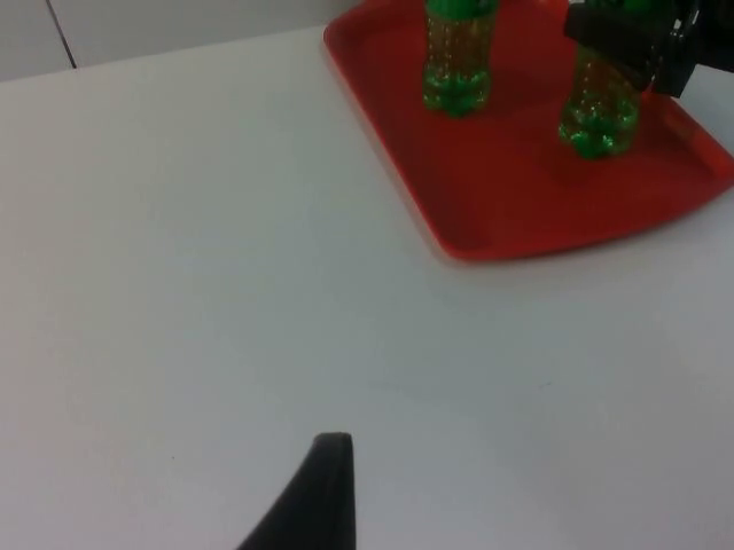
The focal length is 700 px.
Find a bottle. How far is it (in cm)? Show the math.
Location: (460, 25)
Edge pixels: (427, 57), (488, 58)
Size in pixels = sqrt((488 - 427)**2 + (58 - 57)**2) = 61 px
Real size ~ 5.1 cm
Distance from the camera = focal length * real size / size in pixels = 700 * 5.1 / 61 = 58.5 cm
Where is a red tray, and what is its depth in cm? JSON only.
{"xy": [498, 189], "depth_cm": 56.6}
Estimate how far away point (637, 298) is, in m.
0.50
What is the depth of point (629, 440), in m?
0.43
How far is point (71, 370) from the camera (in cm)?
46.7
